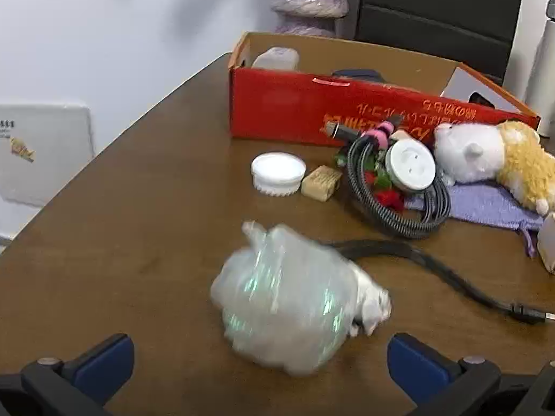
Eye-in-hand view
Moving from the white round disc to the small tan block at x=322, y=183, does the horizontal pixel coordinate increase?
no
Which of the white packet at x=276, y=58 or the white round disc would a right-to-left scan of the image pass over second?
the white packet
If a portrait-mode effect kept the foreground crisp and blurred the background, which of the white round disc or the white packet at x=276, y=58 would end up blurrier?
the white packet
